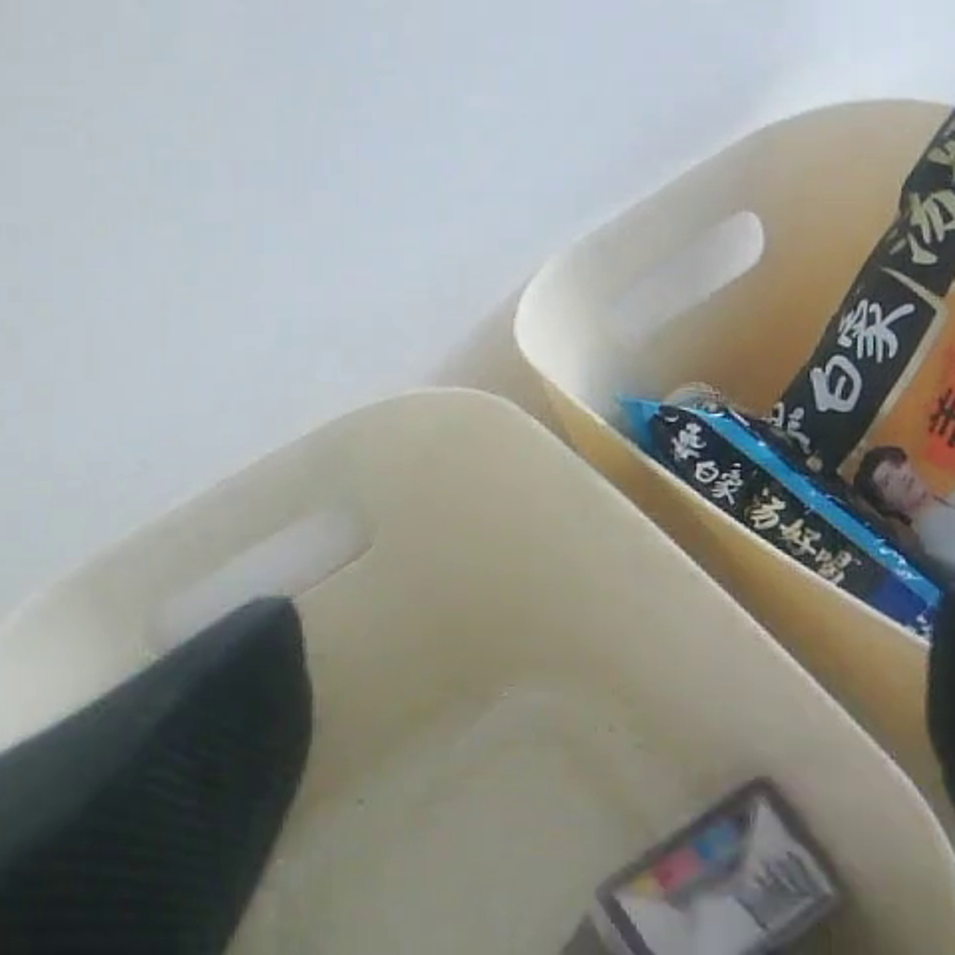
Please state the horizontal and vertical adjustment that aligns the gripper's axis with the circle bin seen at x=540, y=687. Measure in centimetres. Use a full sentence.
The in-plane displacement from the gripper axis to the circle bin seen at x=540, y=687 amounts to 3.3 cm left and 15.0 cm down.

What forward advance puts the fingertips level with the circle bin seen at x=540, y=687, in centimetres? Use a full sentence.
Counting only the direction the gripper points, the circle bin seen at x=540, y=687 is ahead of the jaw tips by 21.5 cm.

